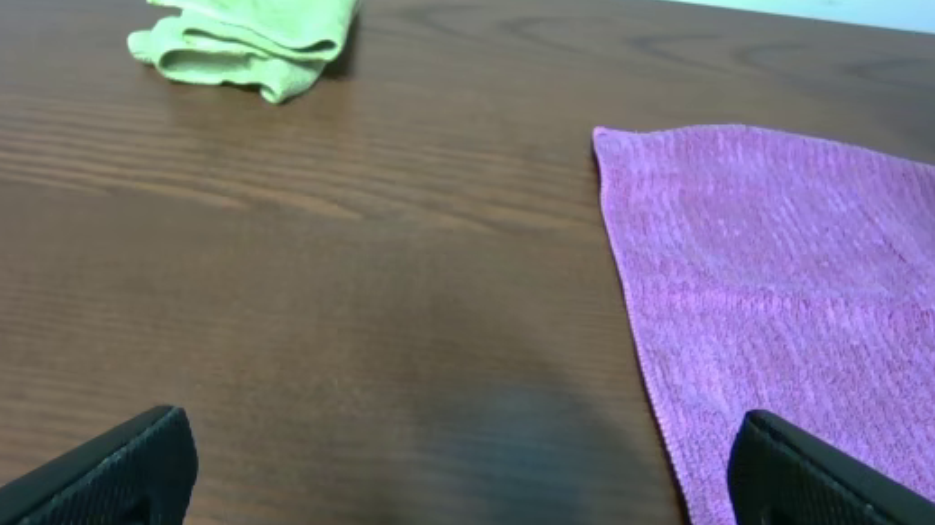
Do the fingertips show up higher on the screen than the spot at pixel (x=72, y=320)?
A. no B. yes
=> A. no
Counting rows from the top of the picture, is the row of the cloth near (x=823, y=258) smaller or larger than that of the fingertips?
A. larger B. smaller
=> B. smaller
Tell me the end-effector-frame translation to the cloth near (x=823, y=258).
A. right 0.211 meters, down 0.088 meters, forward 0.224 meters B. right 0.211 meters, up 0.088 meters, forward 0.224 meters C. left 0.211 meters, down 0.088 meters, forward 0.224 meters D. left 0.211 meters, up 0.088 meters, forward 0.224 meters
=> A. right 0.211 meters, down 0.088 meters, forward 0.224 meters
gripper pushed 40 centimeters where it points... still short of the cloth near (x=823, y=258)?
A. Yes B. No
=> B. No
